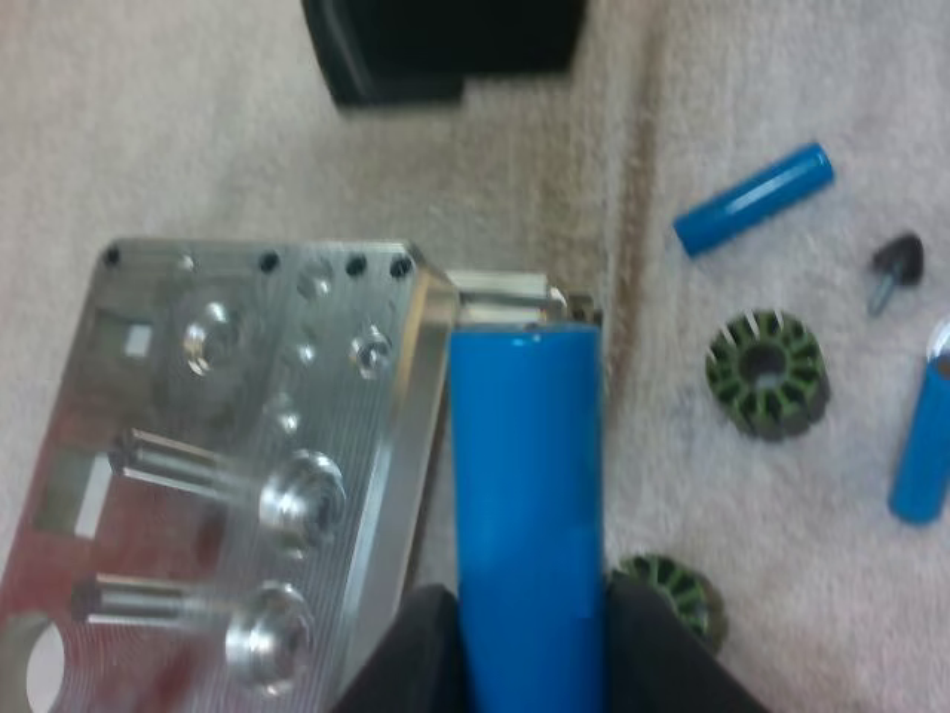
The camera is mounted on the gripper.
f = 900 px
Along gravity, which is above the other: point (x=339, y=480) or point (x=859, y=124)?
point (x=339, y=480)
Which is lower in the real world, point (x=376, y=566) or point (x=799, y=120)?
point (x=799, y=120)
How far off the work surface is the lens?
36.3 centimetres
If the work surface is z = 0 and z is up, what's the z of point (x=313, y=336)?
5.8 centimetres
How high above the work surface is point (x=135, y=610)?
8.1 centimetres
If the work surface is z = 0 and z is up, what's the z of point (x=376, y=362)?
5.7 centimetres
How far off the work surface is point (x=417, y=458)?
3.1 centimetres
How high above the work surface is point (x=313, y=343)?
5.8 centimetres
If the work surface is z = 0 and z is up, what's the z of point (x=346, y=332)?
5.8 centimetres
